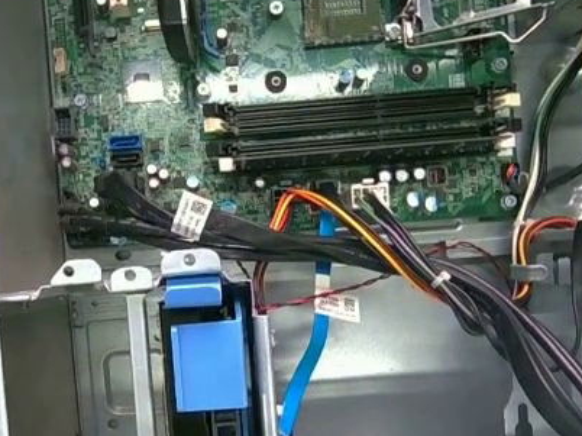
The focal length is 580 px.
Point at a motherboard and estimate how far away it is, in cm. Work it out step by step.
Location: (235, 68)
Edges: (52, 77), (510, 77)
Apparent size = 510 - 52 = 458 px
Real size ~ 24.4 cm
Depth = focal length * real size / apparent size = 580 * 24.4 / 458 = 30.9 cm
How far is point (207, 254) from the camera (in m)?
0.169
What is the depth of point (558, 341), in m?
0.233
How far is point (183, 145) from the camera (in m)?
0.306
